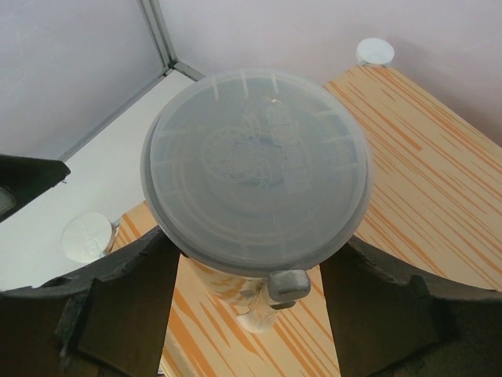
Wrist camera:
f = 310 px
(1) What distance separates the white round connector at 375,51 from the camera?
Solution: Depth: 11.7 in.
(2) How wide do my fingers need to spread to hold the white round connector at 375,51?
Solution: Best guess: 1.4 in.
